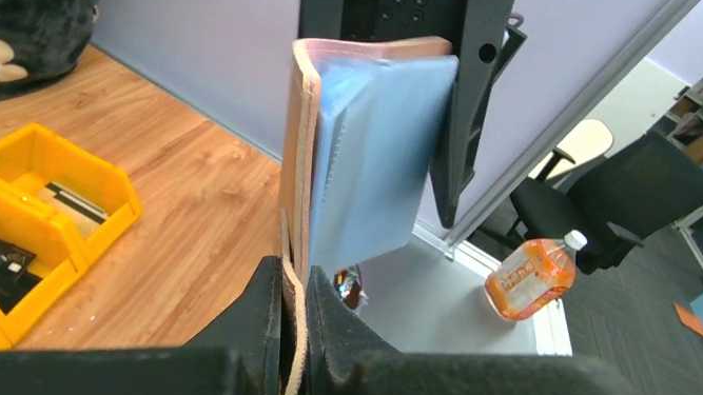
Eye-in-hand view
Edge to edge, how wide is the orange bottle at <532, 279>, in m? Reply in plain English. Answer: The estimated width of the orange bottle at <532, 279> is 0.105m.
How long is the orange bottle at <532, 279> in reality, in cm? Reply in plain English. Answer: At full length, the orange bottle at <532, 279> measures close to 19.8cm.
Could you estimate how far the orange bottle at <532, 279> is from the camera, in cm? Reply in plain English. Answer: The distance between the lens and the orange bottle at <532, 279> is 79.9cm.
